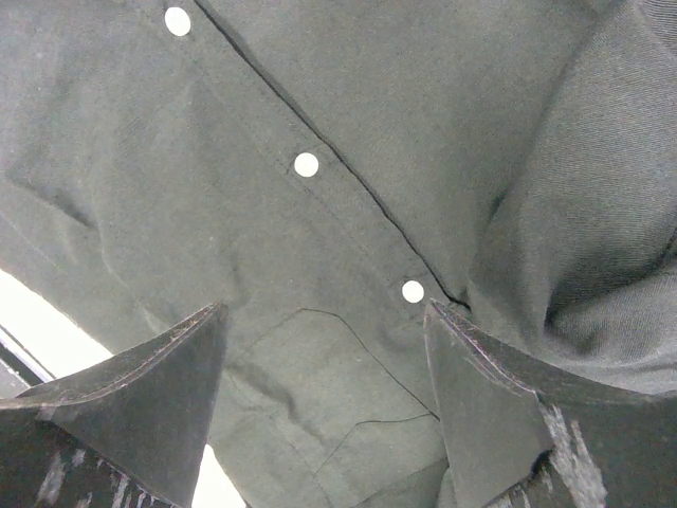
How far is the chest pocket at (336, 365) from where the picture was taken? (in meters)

0.262

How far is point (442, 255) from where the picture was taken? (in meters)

0.215

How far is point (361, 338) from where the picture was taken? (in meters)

0.248

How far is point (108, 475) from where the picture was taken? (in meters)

0.073

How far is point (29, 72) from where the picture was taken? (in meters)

0.215

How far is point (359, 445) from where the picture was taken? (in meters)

0.282

